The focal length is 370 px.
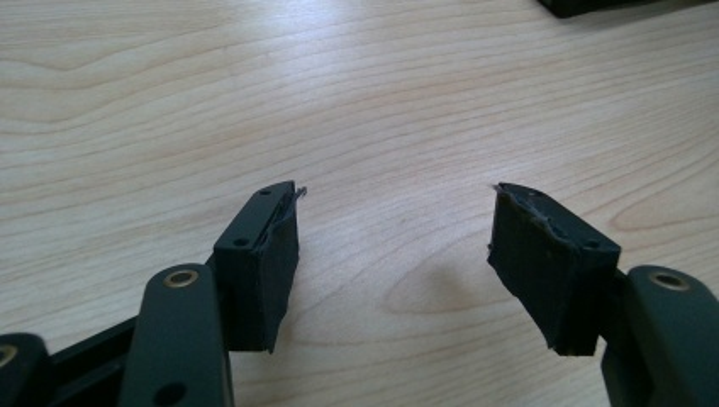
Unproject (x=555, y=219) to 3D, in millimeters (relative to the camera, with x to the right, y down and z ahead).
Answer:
(41, 3, 77)

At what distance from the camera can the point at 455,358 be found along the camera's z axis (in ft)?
0.34

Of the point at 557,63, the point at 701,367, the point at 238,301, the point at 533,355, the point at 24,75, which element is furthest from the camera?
the point at 557,63

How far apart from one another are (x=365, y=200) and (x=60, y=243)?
93 millimetres

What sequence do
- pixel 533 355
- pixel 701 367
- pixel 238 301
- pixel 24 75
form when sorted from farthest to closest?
pixel 24 75
pixel 533 355
pixel 238 301
pixel 701 367

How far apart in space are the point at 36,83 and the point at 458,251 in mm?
162

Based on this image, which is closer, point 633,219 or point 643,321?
point 643,321

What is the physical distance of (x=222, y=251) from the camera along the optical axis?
0.222 ft

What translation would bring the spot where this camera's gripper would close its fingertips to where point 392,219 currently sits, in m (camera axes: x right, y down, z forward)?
(0.001, 0.003, 0.012)

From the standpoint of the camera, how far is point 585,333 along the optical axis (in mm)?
70

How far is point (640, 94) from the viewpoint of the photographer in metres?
0.17

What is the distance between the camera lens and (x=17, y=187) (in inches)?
4.48

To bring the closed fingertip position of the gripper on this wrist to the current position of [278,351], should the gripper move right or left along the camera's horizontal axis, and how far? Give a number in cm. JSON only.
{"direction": "left", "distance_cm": 3.2}

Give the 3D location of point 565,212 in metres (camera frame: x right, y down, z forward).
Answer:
(0.045, 0.002, 0.080)

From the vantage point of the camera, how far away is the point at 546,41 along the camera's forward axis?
0.590 ft

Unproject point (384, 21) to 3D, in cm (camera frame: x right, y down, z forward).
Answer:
(1.1, -8.6, 17.3)

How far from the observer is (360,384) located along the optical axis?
9.9 cm

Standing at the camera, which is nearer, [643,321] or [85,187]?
[643,321]

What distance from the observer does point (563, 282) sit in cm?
6.9

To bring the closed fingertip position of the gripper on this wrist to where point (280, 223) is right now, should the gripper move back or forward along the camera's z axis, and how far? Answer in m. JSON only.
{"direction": "back", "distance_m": 0.032}

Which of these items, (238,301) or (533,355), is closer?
(238,301)

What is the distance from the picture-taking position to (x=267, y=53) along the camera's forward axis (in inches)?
6.05

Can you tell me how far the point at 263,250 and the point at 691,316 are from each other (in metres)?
0.07

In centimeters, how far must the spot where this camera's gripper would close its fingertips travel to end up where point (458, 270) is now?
3.0

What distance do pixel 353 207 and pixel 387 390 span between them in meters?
0.06

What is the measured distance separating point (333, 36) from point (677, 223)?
15.7 centimetres

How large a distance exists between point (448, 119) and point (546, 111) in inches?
1.80
